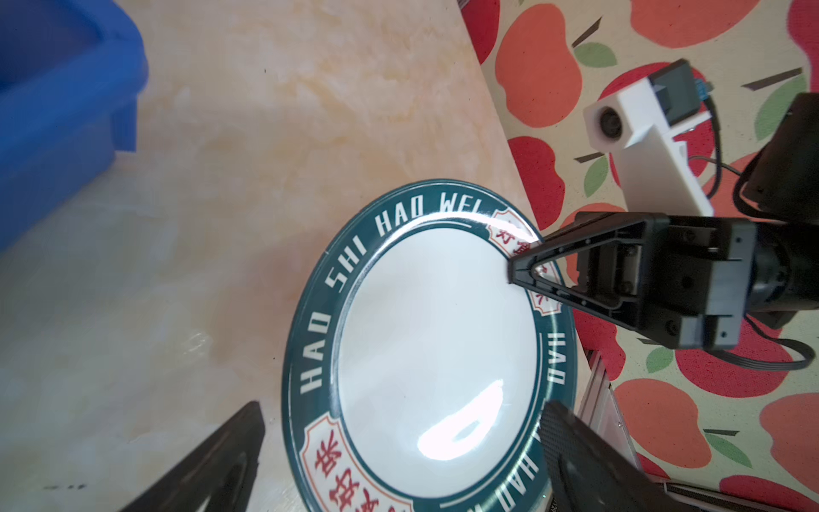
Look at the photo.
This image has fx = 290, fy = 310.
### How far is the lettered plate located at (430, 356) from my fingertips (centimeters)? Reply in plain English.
Distance from the fingertips to the lettered plate located at (430, 356): 7.1 centimetres.

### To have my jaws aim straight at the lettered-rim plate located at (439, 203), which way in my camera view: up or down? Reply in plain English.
For pointing at the lettered-rim plate located at (439, 203), the required shift in the wrist image is up.

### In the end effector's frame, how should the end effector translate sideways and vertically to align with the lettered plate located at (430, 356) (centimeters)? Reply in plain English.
The sideways and vertical offset from the gripper's axis to the lettered plate located at (430, 356) is 1.7 centimetres right and 3.6 centimetres down.

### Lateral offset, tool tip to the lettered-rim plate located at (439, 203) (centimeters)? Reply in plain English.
The TCP must translate sideways to align with the lettered-rim plate located at (439, 203), by 2.2 centimetres right.

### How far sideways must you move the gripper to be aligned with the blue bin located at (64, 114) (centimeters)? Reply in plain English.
The off-center distance of the blue bin located at (64, 114) from the gripper centerline is 11.1 centimetres left.

